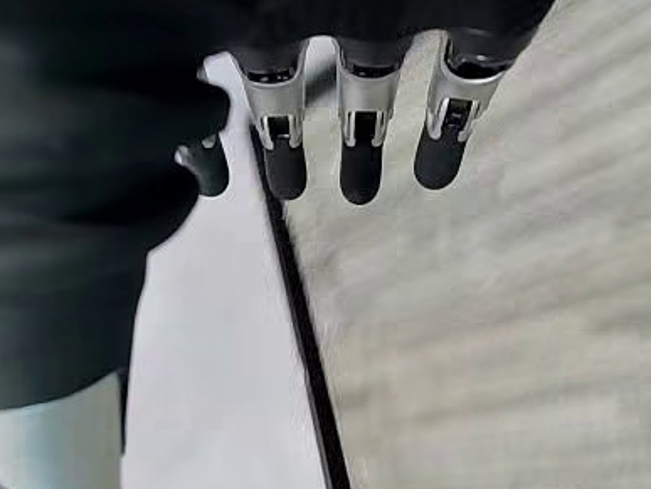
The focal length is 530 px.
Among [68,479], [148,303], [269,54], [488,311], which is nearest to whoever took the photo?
[68,479]

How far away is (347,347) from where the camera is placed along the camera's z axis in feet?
2.905

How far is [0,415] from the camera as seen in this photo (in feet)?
0.202

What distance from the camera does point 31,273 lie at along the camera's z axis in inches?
2.20

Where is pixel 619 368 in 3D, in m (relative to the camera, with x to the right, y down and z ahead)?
(0.353, 0.150, 0.630)

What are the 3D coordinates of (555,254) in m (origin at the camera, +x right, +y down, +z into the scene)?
(0.296, 0.015, 0.695)

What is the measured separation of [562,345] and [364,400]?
336mm

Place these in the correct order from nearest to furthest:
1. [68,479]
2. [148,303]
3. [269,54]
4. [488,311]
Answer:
[68,479] < [269,54] < [148,303] < [488,311]

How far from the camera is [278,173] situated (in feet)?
0.580

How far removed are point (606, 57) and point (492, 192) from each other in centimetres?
20.1

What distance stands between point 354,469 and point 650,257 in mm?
498

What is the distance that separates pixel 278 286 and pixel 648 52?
0.547 m

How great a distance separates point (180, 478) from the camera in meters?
0.570

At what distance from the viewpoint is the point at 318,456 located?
0.741 meters

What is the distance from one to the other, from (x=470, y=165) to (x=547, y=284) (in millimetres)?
206

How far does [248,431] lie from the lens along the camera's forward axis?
0.667 m

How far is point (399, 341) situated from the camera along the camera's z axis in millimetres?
836

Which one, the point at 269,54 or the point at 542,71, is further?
the point at 542,71

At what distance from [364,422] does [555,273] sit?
0.384 metres

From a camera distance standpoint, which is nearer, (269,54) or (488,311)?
(269,54)

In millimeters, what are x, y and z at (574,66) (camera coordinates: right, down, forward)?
(313, -221, 717)

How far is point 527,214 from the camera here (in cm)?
72.6

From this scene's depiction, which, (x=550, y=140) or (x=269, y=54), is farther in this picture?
(x=550, y=140)
